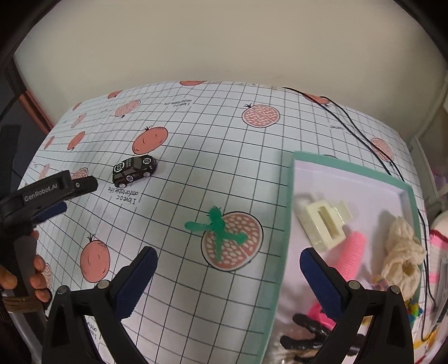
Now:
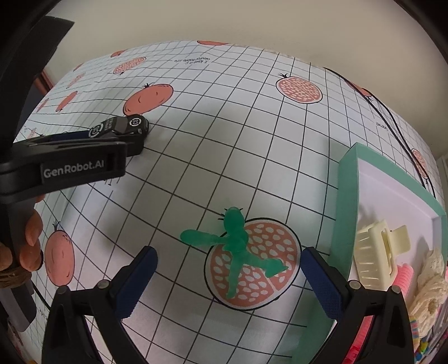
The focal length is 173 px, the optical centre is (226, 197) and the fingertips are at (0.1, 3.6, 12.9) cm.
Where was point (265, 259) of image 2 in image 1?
[238, 236]
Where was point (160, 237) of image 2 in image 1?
[172, 231]
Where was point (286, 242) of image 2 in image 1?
[251, 225]
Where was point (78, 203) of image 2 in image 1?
[110, 219]
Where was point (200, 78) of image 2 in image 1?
[186, 119]
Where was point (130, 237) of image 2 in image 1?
[152, 234]
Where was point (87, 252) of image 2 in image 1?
[121, 251]
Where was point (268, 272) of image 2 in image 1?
[240, 243]
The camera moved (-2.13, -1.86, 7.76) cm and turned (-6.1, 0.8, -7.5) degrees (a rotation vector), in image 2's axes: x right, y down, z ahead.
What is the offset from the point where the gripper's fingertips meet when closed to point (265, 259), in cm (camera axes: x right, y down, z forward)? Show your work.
In image 1: (238, 236)
Lens distortion: small
Corrected for the turn = (238, 236) rotated by (6.1, -0.8, 7.5) degrees = (231, 218)
Parallax in y = 218 - 259 = -41 px
Pixels from centre = 218 - 197 = 21 px
Depth = (focal length × move down - pixels from centre × move ahead) / parallax = (173 × (-1.86) - 21 × 7.76) / (-41) = (-321.78 - 162.96) / (-41) = -484.74 / (-41) = 11.8 cm
Right of the camera ≈ 2.8 cm
Down from the camera ≈ 4.6 cm
Offset = (right, down, depth) - fingertips = (2.8, 4.6, 11.8) - (0.1, 3.6, 12.9) = (2.7, 1.0, -1.1) cm
Would closing now pinch that exact spot? maybe
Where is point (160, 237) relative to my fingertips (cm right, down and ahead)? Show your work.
In image 1: (172, 231)
Lens distortion: small
Corrected for the turn = (172, 231) rotated by (6.1, -0.8, 7.5) degrees = (167, 205)
Parallax in y = 205 - 237 = -32 px
Pixels from centre = 205 - 197 = 8 px
Depth = (focal length × move down - pixels from centre × move ahead) / parallax = (173 × (-1.86) - 8 × 7.76) / (-32) = (-321.78 - 62.08) / (-32) = -383.86 / (-32) = 12.0 cm
Right of the camera ≈ -5.0 cm
Down from the camera ≈ 3.1 cm
Offset = (right, down, depth) - fingertips = (-5.0, 3.1, 12.0) - (0.1, 3.6, 12.9) = (-5.1, -0.5, -0.9) cm
Would closing now pinch that exact spot? no
